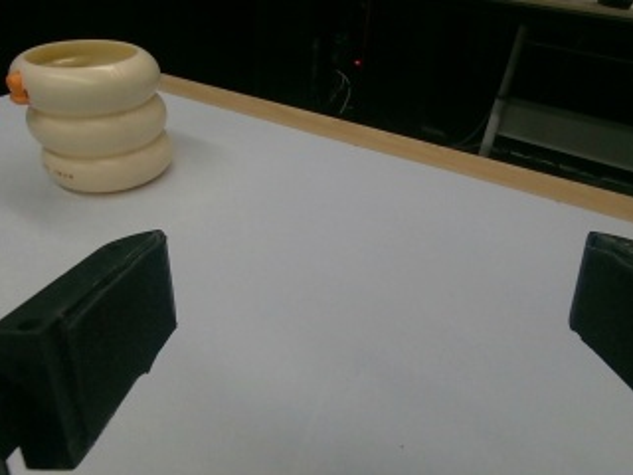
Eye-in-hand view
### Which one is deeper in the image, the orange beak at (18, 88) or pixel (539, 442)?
That would be the orange beak at (18, 88).

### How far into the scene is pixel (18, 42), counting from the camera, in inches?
About 33.8 in.

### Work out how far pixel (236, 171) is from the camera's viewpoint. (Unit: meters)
The camera is 0.394 m from pixel (236, 171).

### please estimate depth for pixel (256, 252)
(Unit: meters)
The camera is 0.304 m from pixel (256, 252).

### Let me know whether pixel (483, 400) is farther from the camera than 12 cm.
yes

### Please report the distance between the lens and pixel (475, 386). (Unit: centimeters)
About 22.2 cm from the camera.

